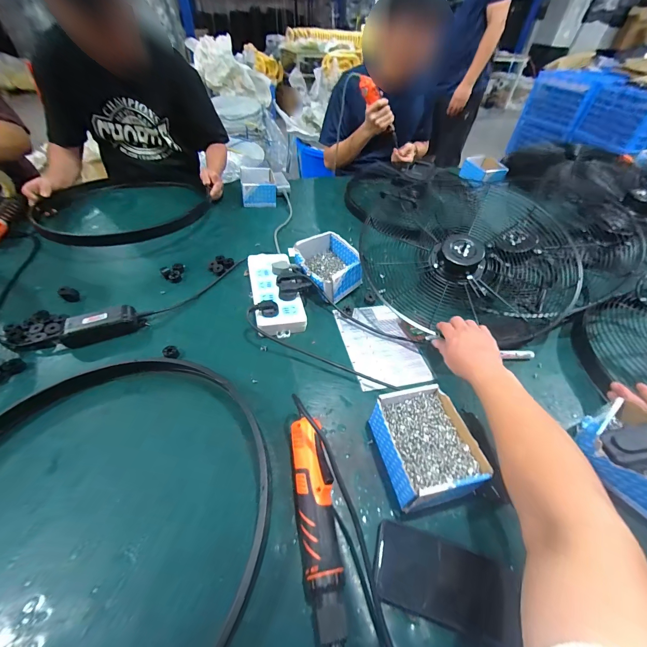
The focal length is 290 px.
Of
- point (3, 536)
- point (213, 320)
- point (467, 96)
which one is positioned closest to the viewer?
point (3, 536)

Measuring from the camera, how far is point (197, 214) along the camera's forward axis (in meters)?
0.928

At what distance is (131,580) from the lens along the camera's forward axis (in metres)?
0.334

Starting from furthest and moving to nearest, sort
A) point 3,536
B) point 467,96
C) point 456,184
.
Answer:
1. point 467,96
2. point 456,184
3. point 3,536

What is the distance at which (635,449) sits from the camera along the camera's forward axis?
39.4 cm

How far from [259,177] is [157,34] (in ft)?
1.543

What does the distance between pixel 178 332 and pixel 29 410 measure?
9.69 inches

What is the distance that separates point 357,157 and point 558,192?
29.05 inches

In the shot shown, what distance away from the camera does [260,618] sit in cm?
30.9

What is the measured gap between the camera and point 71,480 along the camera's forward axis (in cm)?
40.1

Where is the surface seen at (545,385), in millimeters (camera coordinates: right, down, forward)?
(420, 117, 551)

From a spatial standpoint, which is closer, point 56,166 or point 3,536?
point 3,536

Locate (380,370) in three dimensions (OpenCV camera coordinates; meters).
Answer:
(0.106, 0.088, 0.546)

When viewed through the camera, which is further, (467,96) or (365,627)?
(467,96)

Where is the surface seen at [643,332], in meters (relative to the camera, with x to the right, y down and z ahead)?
(0.686, 0.018, 0.626)

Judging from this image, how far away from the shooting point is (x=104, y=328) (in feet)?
1.831

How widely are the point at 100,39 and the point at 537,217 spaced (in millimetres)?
1210

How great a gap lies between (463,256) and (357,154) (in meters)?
0.826

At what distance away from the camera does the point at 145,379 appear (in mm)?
495

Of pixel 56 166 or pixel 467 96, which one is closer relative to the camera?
pixel 56 166

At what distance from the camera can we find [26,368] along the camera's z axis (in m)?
0.532

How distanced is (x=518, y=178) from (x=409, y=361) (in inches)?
51.98

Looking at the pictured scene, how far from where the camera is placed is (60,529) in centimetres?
36.5
